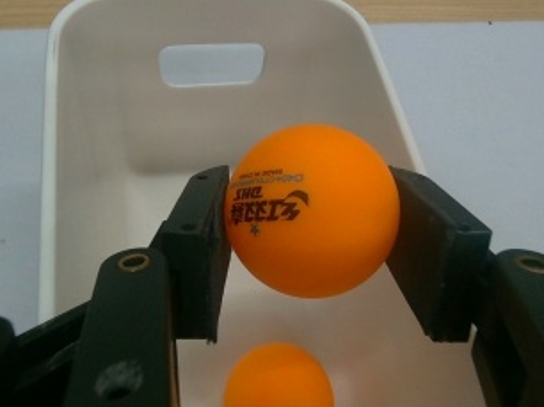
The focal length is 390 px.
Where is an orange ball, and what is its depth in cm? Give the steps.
Pixel: (278, 375)
Opposite edges: (230, 375), (326, 375)
Size in pixels = 326 - 230 = 96 px
True size ≈ 3.6 cm
Distance from the camera = focal length × true size / size in pixels = 390 × 3.6 / 96 = 14.6 cm
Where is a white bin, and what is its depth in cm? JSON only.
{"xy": [160, 112], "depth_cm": 16.5}
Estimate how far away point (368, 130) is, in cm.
12.9
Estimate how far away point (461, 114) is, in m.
0.25
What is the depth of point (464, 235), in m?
0.07
